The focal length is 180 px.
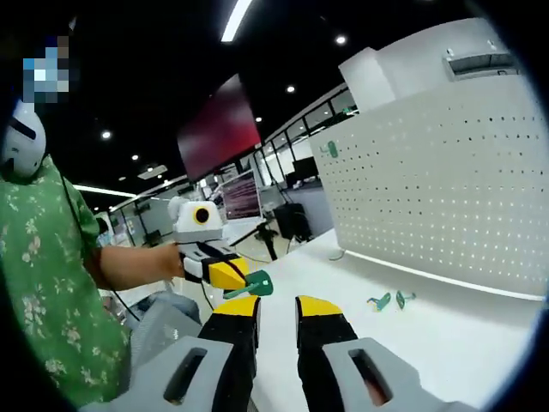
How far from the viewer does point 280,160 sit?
5460 mm

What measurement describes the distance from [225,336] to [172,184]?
19.644 ft

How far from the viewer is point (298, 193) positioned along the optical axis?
269.0 cm

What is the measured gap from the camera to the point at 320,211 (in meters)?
2.409

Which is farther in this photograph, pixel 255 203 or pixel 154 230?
pixel 154 230

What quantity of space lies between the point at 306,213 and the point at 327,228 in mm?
431

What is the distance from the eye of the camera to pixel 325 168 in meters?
0.488

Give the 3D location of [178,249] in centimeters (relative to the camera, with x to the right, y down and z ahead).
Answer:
(-14.3, 5.4, 23.1)

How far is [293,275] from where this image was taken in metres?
0.523

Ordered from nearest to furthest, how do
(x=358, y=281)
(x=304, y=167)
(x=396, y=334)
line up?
(x=396, y=334) < (x=358, y=281) < (x=304, y=167)

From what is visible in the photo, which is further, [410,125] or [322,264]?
[322,264]

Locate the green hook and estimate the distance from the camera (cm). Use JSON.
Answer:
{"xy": [256, 284], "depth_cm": 16.3}

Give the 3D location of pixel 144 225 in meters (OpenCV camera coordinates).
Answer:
(-4.211, 0.408, 4.598)

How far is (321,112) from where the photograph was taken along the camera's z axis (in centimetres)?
384.1

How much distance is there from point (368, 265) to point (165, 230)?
5.871 meters

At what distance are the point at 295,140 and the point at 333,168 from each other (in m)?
4.823

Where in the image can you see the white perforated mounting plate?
(446, 197)

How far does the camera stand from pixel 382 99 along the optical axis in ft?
6.075

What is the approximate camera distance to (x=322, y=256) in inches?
22.86
